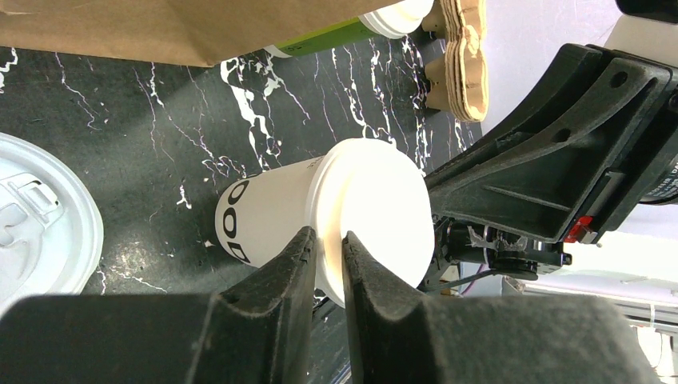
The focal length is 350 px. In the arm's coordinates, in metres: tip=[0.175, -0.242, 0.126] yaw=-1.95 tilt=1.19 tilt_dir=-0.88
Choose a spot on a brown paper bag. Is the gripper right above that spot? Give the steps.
Brown paper bag: pixel (187, 32)
Going straight down, the gripper lands at: (323, 236)
Offset right in the image: about -0.026 m
Offset up in the image: about 0.110 m
Image right, in the arm's axes = (cos(yaw), sin(yaw)) = (cos(-1.95), sin(-1.95)) = (-0.370, -0.929)
Image up, in the arm's axes = (-sin(yaw), cos(yaw)) = (0.929, -0.370)
Move = offset right * image right + offset up * image up = -0.026 * (-0.370, -0.929) + 0.110 * (0.929, -0.370) = (0.112, -0.017) m
Target = tip + move = (0.175, -0.242) + (0.112, -0.017) = (0.287, -0.259) m
Distance to move = sqrt(0.112^2 + (-0.017)^2) = 0.113 m
Lined up (within 0.02 m)? 0.113 >= 0.02, so no
